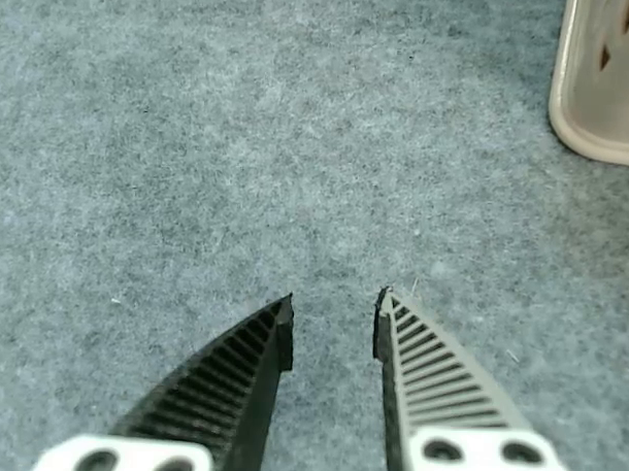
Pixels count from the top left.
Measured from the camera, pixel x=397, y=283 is 5.6 inches away.
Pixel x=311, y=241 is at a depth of 5.9 inches.
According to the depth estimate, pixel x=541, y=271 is 5.4 inches from the camera.
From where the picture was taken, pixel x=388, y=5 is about 6.6 inches away.
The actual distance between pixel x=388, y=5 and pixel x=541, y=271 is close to 4.2 inches.
